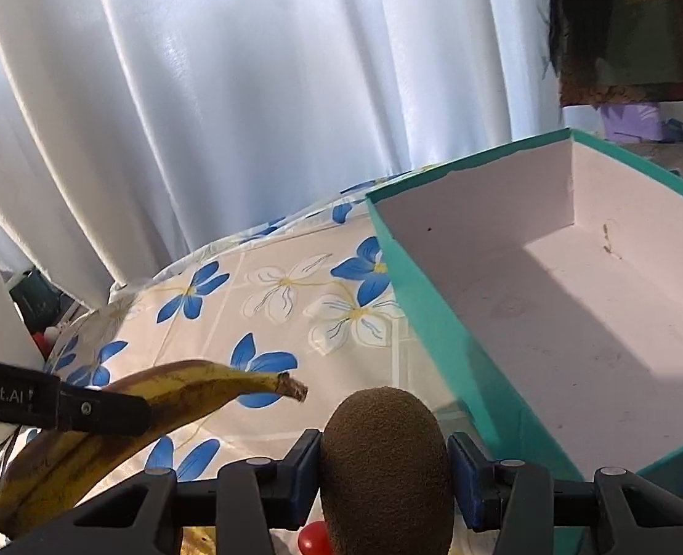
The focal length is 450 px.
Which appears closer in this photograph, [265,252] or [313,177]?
[265,252]

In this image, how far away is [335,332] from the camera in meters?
0.411

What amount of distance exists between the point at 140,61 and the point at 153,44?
0.028 metres

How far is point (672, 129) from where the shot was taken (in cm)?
51.4

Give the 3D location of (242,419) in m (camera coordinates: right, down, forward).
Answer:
(-0.084, 0.116, 0.366)

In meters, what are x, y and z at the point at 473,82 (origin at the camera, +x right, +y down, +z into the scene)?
(0.174, -0.274, 0.578)

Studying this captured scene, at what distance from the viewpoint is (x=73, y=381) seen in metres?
0.504

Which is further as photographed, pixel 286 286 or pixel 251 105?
pixel 251 105

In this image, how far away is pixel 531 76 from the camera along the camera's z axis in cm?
57.1

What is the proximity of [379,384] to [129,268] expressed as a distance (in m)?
0.481

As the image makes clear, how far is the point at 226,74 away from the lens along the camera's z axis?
554mm

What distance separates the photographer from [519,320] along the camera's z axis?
0.351m

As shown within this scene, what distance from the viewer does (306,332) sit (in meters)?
0.424

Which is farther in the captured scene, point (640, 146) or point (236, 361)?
point (640, 146)

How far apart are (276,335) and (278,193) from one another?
293 mm

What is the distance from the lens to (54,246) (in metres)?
0.618

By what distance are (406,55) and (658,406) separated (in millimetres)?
512

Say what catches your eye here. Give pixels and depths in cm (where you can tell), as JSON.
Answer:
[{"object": "brown kiwi", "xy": [386, 472], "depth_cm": 10.8}, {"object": "small red fruit", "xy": [315, 542], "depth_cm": 23.9}, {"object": "banana", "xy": [183, 393]}]
